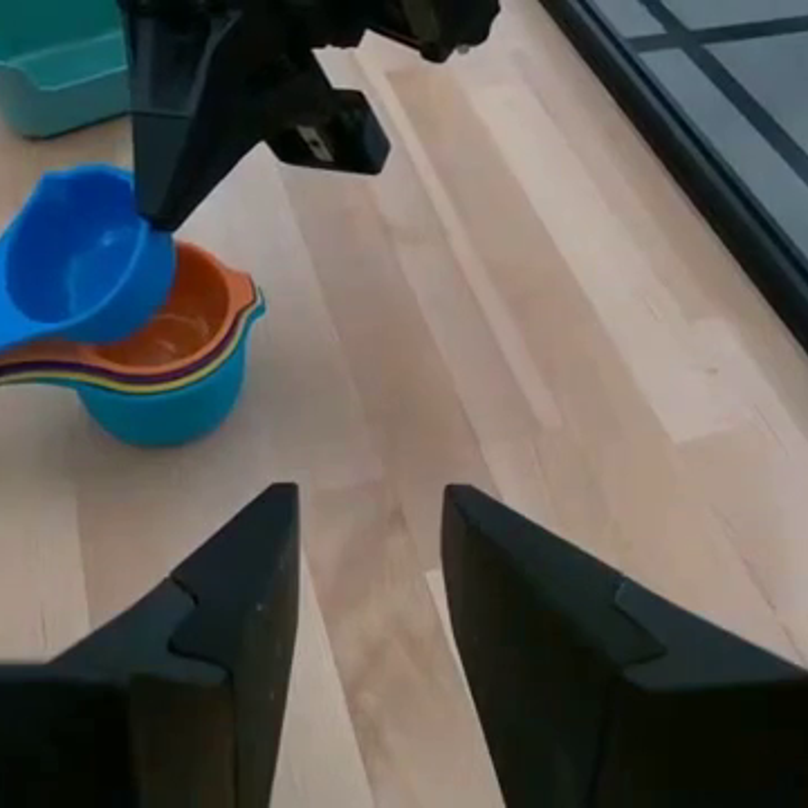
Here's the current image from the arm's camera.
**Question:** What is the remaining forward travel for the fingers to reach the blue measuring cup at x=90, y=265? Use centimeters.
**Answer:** 19.6

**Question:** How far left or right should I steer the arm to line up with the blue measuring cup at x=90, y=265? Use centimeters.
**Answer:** left 9.7

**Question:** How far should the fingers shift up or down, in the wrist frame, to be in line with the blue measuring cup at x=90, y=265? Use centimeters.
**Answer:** up 0.4

